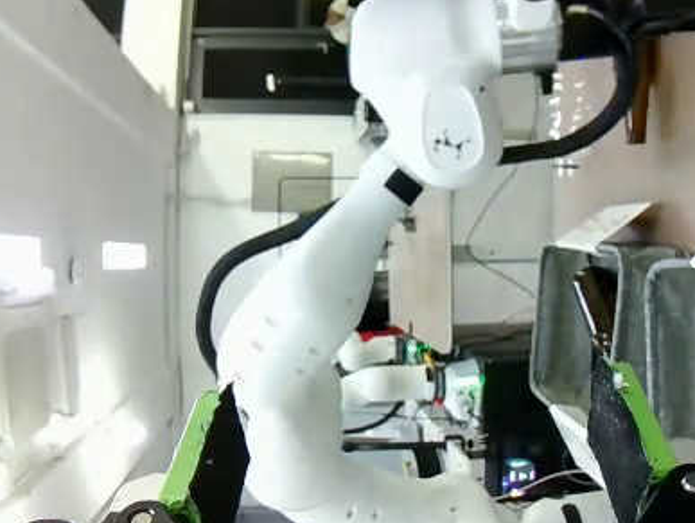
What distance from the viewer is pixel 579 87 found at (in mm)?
943

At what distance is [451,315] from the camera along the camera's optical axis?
1934 mm

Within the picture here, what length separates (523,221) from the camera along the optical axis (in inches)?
113.74

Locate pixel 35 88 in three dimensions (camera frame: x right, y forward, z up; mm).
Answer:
(-1507, 2829, 808)

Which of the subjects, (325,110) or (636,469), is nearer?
(636,469)

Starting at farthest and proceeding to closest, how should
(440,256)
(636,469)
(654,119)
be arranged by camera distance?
(440,256) → (654,119) → (636,469)

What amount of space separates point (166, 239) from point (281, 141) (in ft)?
4.334

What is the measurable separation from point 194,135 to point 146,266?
1.430 metres

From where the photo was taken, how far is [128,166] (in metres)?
4.427

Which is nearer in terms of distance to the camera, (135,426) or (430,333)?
(430,333)

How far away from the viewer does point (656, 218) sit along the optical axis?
744mm

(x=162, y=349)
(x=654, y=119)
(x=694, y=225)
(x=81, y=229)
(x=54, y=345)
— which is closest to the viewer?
(x=694, y=225)

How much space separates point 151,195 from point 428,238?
11.491 feet

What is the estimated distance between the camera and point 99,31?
3.689 metres

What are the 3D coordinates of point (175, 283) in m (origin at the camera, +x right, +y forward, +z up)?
(-1.512, 5.623, -0.194)

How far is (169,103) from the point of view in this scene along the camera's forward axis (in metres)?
5.403

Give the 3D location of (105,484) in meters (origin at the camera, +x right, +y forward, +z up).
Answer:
(-1.410, 3.479, -1.287)

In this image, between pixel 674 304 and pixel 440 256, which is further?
pixel 440 256

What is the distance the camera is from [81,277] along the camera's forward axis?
11.456 feet

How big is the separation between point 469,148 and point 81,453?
325.4 cm

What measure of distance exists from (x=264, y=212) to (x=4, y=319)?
334.0cm

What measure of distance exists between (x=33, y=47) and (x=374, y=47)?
2.844 meters

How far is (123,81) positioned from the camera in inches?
166.31
